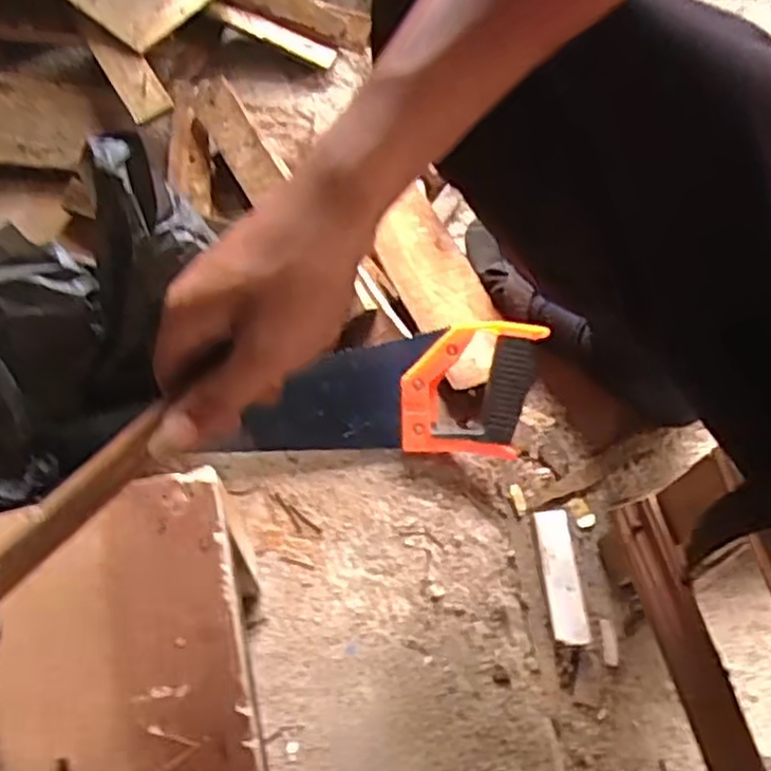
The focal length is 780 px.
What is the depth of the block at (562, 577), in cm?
65.8
